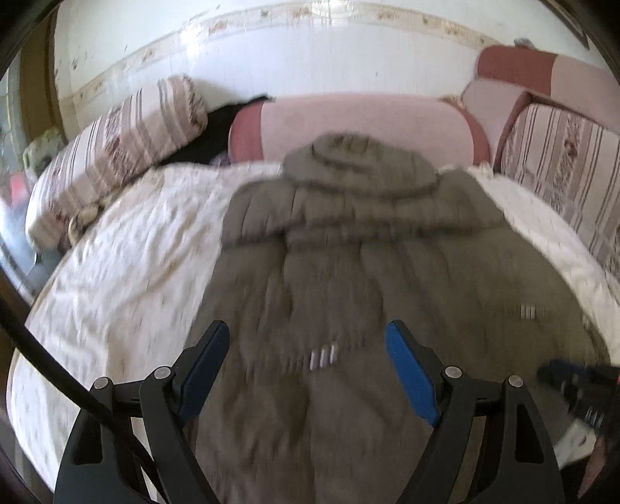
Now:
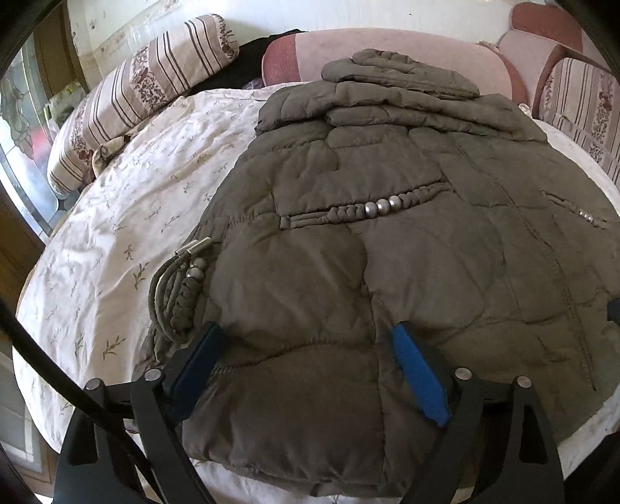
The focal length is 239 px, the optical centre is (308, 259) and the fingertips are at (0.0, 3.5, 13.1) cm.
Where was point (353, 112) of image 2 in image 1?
[308, 235]
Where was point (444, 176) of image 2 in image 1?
[382, 315]
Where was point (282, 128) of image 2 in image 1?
[244, 247]
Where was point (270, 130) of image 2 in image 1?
[233, 247]
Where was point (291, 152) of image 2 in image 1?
[251, 292]
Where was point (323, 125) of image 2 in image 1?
[281, 245]
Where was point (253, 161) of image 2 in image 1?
[219, 300]
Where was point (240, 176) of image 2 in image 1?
[209, 316]
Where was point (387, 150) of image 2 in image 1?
[335, 288]
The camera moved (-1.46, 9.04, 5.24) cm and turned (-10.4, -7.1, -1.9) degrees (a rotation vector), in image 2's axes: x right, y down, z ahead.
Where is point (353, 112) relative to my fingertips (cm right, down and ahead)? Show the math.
In image 1: (308, 235)
Lens distortion: too large to triangulate
Depth by eye ≈ 24.7 cm
Right of the camera ≈ 5.4 cm
Down from the camera ≈ -17.9 cm
From the fingertips = (right, down, depth) - fingertips = (5.4, -17.9, 24.7) - (0.0, 3.5, 13.1) = (5.4, -21.4, 11.6) cm
Would the fingertips close on that exact spot? no
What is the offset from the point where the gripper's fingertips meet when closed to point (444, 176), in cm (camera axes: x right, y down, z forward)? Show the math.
In image 1: (382, 315)
Lens distortion: too large to triangulate
Depth by eye ≈ 17.1 cm
Right of the camera ≈ 11.6 cm
Down from the camera ≈ -7.0 cm
From the fingertips = (right, down, depth) - fingertips = (11.6, -7.0, 17.1) - (0.0, 3.5, 13.1) = (11.6, -10.5, 4.0) cm
Would the fingertips close on that exact spot? no
